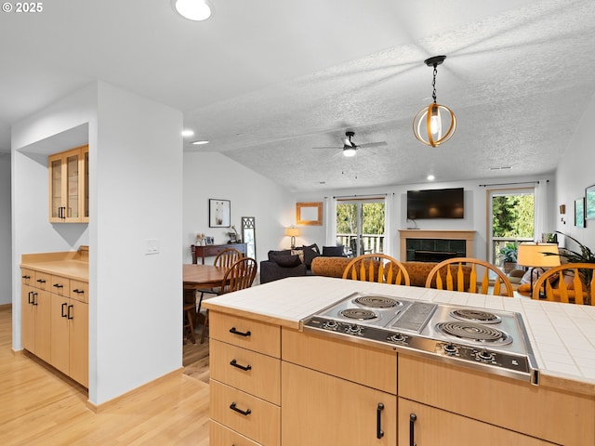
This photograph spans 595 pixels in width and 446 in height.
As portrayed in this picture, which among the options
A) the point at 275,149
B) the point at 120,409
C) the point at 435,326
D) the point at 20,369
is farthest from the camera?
the point at 275,149

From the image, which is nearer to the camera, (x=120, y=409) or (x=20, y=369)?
(x=120, y=409)

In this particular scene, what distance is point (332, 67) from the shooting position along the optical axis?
2.20m

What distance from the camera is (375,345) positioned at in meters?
1.09

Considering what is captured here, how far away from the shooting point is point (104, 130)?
7.39 ft

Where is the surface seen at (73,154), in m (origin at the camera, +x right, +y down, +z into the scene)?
(-2.08, -0.64, 2.93)

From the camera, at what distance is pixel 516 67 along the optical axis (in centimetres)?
244

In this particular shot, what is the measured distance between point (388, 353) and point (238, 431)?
0.87 meters

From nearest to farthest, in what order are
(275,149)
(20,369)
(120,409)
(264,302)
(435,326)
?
(435,326) → (264,302) → (120,409) → (20,369) → (275,149)

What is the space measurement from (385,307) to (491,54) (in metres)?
1.96

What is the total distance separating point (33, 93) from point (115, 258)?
1491 millimetres

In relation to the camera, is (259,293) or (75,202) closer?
(259,293)

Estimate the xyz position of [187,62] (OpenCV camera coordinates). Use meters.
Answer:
(-0.71, -1.04, 2.04)

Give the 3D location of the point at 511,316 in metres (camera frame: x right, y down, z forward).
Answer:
(0.91, 0.40, 1.33)

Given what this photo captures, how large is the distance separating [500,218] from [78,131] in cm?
782

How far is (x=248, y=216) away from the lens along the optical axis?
7762mm

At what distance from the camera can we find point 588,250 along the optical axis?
103 inches

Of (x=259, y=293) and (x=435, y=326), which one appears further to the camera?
(x=259, y=293)

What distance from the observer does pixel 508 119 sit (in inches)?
177

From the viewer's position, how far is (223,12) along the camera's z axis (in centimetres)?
155

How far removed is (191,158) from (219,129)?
2804mm

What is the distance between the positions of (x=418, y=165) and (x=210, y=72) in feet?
17.7

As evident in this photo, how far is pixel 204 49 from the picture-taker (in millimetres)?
1885
